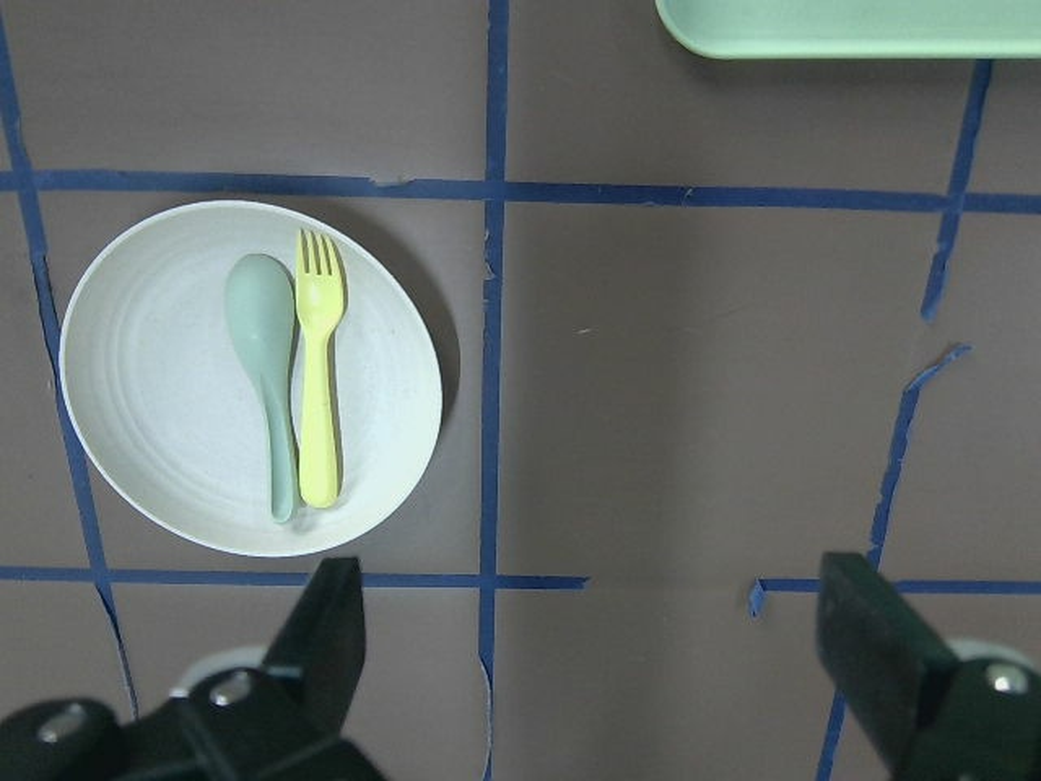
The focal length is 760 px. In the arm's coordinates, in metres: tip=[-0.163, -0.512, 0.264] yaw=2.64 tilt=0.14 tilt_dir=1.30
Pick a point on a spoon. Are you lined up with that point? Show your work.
Spoon: at (257, 293)
Going straight down, the gripper lands at: (548, 295)
Offset right in the picture ≈ -0.152 m
Offset up in the picture ≈ 0.008 m
Picture right, in the arm's axes = (cos(yaw), sin(yaw)) = (cos(2.64), sin(2.64)) = (-0.877, 0.481)
Picture up, in the arm's axes = (-sin(yaw), cos(yaw)) = (-0.481, -0.877)
Move = offset right × picture right + offset up × picture up = -0.152 × (-0.877, 0.481) + 0.008 × (-0.481, -0.877) = (0.129, -0.080) m
Target = tip + move = (-0.163, -0.512) + (0.129, -0.080) = (-0.034, -0.592) m
Distance to move = √(0.129² + (-0.080)²) = 0.152 m
Lined up (within 0.02 m)? 0.152 ≥ 0.02, so no
